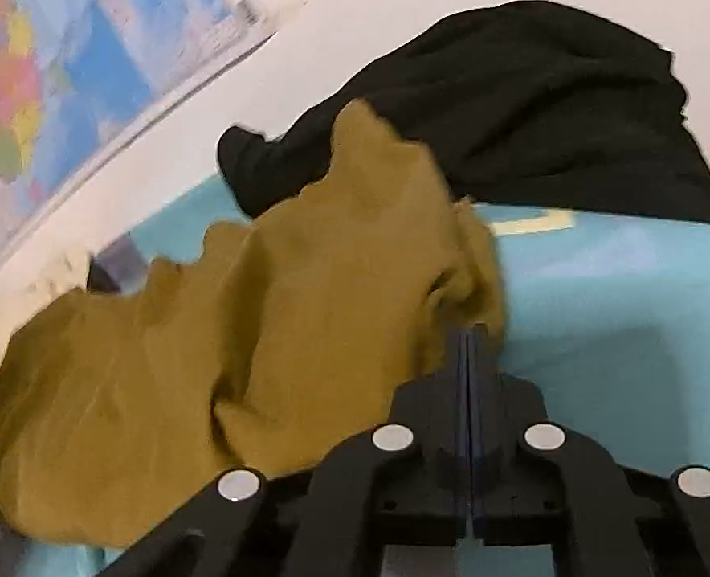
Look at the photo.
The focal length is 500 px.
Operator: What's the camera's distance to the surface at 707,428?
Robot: It's about 4.3 inches away.
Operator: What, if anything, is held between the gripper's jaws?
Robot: Nothing clearly held; the jaws look closed
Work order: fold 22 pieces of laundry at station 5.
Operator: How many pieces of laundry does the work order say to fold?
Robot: The work order says to fold 22 pieces of laundry.
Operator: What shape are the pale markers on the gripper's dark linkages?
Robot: Round, like flat discs
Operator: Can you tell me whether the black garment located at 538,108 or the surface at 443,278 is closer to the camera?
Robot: The surface at 443,278 is nearer the lens.
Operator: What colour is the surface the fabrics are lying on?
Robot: The surface is light blue-teal.
